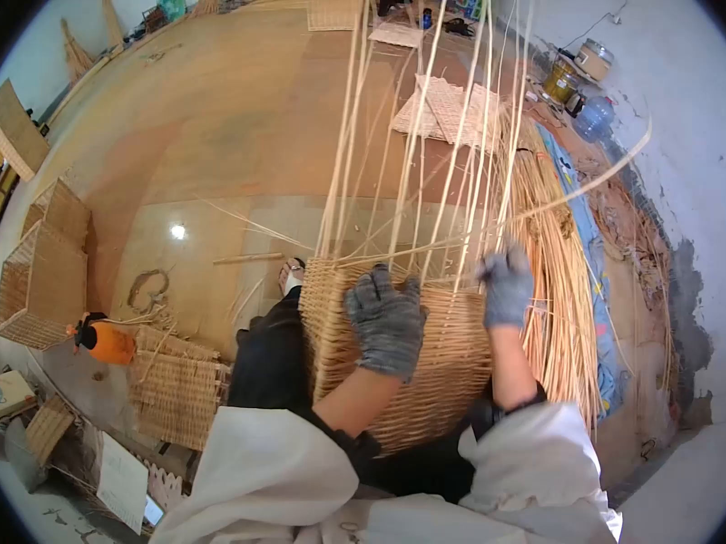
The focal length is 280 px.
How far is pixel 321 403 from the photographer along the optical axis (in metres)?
0.279

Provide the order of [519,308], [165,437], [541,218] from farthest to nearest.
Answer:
[541,218]
[165,437]
[519,308]

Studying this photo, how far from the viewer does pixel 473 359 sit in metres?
0.433

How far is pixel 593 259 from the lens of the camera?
2.938 feet

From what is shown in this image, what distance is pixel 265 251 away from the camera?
2.885 ft

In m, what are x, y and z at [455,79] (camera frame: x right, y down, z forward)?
(0.517, -1.101, 1.251)

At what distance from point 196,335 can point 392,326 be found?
2.331 feet

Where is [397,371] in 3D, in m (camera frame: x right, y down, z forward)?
(0.037, 0.108, 0.288)

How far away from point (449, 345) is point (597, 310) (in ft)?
2.852

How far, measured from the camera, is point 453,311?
40.2 centimetres

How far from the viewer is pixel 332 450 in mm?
241

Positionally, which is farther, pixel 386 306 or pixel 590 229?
pixel 590 229

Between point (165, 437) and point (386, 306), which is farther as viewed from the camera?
point (165, 437)

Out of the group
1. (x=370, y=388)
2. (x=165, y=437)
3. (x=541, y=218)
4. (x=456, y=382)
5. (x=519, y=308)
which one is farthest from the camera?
(x=541, y=218)

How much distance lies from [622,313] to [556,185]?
680 mm

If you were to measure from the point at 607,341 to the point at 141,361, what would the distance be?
1.630m

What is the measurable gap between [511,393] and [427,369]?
0.146 meters

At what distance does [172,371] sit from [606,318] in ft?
5.015

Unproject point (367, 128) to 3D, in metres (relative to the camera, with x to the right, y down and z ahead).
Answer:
(0.010, -0.361, 0.637)

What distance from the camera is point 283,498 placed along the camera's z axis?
18.5cm

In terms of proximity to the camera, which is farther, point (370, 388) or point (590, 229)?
point (590, 229)

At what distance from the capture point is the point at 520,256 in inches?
12.59

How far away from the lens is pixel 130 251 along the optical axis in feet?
2.514
